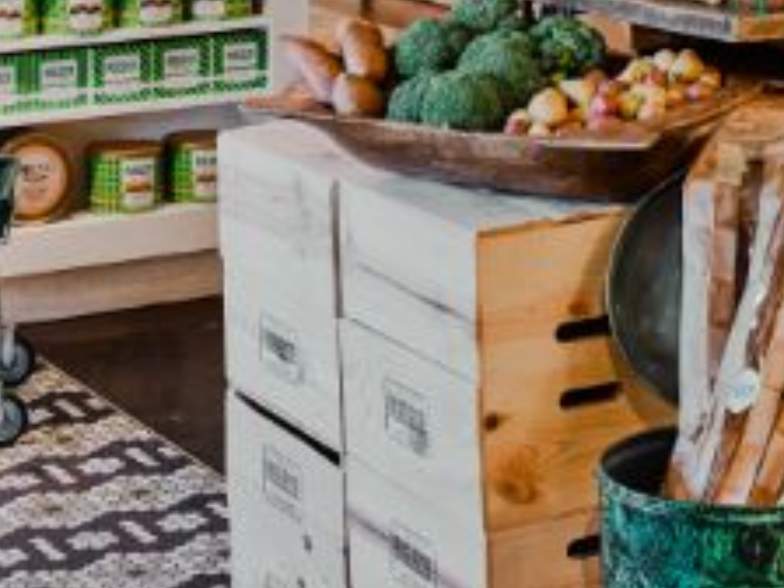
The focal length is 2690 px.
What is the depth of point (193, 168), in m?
6.457
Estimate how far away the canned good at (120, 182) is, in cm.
637.1
